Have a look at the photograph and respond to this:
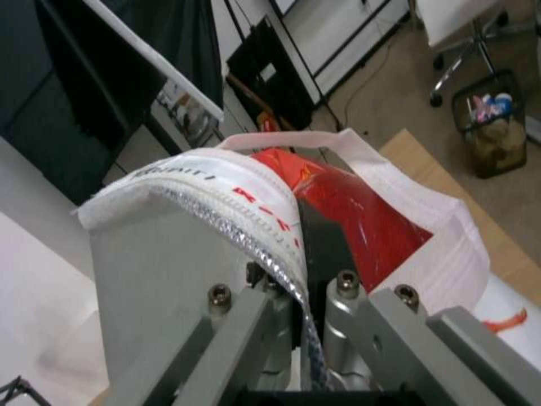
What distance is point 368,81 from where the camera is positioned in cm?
246.2

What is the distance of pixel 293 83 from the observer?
8.554 feet

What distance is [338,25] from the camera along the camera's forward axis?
2514 millimetres

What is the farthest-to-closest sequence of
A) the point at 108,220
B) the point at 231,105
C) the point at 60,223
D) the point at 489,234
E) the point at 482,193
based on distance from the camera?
the point at 231,105
the point at 482,193
the point at 60,223
the point at 489,234
the point at 108,220

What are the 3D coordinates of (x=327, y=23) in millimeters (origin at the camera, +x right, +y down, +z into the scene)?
(502, -1238, 2499)

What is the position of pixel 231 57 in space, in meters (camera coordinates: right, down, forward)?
(-0.363, -0.967, 2.409)

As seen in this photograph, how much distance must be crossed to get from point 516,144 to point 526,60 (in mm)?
577

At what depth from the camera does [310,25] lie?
8.155 feet

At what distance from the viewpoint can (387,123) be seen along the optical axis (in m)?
1.971

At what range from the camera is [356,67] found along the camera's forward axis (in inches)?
105.78

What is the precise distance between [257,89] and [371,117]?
107.5 cm

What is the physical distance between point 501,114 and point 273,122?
1836 mm

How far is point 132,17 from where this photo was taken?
3.053 feet

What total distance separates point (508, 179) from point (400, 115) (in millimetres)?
818

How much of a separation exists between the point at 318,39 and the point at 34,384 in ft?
8.539

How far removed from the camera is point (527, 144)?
124.4cm

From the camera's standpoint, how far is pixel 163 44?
0.989m

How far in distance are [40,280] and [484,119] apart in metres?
1.630

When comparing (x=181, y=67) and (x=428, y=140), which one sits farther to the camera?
(x=428, y=140)

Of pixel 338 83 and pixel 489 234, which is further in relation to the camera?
pixel 338 83

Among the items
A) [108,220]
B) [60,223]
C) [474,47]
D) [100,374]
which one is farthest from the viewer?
[474,47]

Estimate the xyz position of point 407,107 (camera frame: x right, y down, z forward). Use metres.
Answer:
(0.951, -0.506, 1.916)

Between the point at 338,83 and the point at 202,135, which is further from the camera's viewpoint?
the point at 338,83
